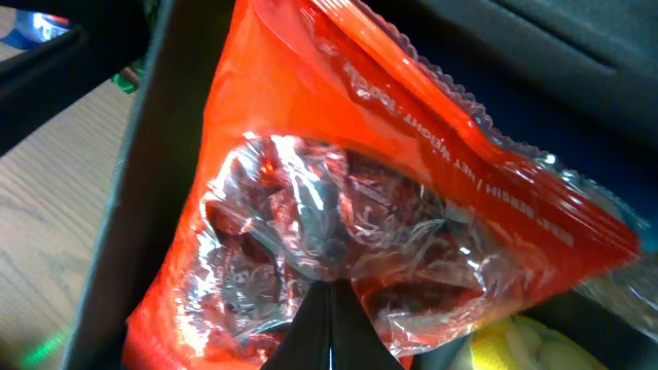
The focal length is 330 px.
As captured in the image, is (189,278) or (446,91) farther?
(189,278)

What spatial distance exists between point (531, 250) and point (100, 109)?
21.3cm

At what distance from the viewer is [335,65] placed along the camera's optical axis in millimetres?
78

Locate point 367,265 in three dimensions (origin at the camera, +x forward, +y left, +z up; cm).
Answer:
(8.7, -1.1, -2.1)

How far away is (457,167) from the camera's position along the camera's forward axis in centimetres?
8.0

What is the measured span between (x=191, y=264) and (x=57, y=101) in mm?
54

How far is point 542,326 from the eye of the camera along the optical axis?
13.5 centimetres

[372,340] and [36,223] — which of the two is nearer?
[372,340]

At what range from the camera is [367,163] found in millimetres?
81

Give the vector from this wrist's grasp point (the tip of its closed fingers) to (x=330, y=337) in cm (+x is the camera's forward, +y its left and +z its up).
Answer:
(-3.0, -0.1, 0.5)

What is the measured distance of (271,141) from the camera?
0.269 feet

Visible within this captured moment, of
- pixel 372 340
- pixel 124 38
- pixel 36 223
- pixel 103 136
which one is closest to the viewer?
pixel 372 340

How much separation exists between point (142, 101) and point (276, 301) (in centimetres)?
6.3

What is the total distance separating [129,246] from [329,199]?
70 millimetres

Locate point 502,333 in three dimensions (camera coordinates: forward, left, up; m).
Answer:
(0.118, -0.063, -0.054)

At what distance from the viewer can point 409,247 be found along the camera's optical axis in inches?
3.34

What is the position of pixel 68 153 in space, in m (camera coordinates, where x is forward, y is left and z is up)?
(0.202, 0.158, 0.018)

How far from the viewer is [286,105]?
0.261 ft

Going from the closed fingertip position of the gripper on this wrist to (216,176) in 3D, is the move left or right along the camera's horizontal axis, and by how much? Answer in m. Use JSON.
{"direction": "left", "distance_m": 0.028}

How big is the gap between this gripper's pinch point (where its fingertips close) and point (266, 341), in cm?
2.1

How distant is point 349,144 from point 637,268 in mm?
83

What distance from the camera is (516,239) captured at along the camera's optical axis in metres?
0.081

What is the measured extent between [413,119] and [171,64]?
59 mm

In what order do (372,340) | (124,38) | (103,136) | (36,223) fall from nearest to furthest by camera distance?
(372,340) < (124,38) < (103,136) < (36,223)

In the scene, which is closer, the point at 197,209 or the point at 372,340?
the point at 372,340

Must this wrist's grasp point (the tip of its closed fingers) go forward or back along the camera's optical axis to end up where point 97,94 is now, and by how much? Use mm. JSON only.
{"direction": "forward", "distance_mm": 89}

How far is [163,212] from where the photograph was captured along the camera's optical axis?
11.1 cm
